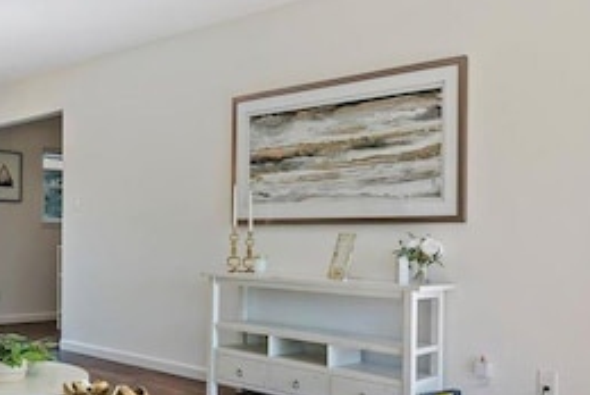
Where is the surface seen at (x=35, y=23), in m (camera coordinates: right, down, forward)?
(-1.73, -1.15, 4.79)

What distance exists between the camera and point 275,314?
4484 mm

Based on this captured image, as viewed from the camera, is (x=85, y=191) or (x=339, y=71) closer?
(x=339, y=71)

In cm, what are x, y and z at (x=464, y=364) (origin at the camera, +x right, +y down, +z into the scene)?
(82, 83, 366)

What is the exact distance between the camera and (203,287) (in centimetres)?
487

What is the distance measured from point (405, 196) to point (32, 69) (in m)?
3.69

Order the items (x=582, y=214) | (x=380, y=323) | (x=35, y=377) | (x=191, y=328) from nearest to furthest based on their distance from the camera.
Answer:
(x=35, y=377)
(x=582, y=214)
(x=380, y=323)
(x=191, y=328)

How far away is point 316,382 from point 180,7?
240 cm

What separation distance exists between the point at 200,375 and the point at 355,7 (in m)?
2.51

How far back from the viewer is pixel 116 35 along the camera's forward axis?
5.10 m

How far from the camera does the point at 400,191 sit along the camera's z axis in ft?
12.9

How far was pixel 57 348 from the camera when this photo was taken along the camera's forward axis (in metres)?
5.80

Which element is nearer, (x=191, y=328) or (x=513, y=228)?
(x=513, y=228)

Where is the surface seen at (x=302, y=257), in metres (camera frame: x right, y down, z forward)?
(0.04, 0.36, 4.37)

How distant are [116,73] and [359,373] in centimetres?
312

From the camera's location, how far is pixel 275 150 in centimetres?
449

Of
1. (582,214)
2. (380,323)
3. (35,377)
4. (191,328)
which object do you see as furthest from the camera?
(191,328)

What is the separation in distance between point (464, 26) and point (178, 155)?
7.08 ft

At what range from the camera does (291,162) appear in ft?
14.5

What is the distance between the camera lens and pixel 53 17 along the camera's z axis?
465cm

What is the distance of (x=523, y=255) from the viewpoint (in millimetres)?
3520

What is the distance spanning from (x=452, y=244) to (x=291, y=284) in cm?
87

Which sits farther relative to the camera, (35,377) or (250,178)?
(250,178)
